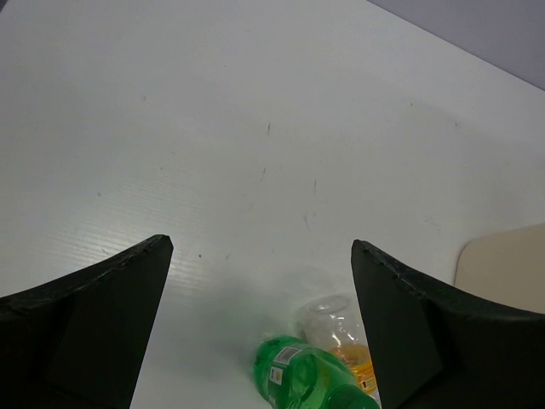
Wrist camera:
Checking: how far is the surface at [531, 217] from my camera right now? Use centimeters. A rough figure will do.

50cm

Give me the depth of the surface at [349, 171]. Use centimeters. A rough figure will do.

41cm

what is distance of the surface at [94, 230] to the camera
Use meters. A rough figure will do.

0.31m

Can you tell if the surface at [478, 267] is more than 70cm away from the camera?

nope

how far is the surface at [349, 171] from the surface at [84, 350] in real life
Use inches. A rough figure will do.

15in

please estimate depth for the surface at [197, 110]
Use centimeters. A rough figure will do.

37cm

